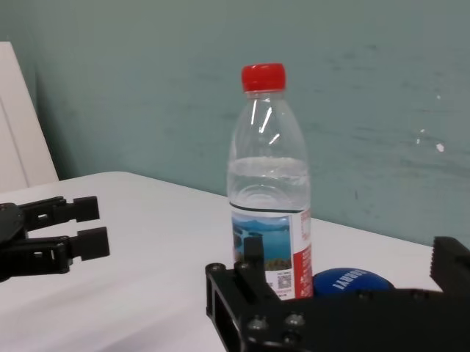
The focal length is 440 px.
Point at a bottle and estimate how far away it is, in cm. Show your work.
Location: (268, 179)
Opposite edges: (227, 182), (309, 180)
Size in the image = √((309 - 227)² + (182 - 180)²) = 82 px
Physical size ≈ 6.1 cm
Depth = focal length × physical size / size in the image = 440 × 6.1 / 82 = 32.7 cm
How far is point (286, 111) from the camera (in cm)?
32.4
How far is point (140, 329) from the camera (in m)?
0.408
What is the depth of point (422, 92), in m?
0.522
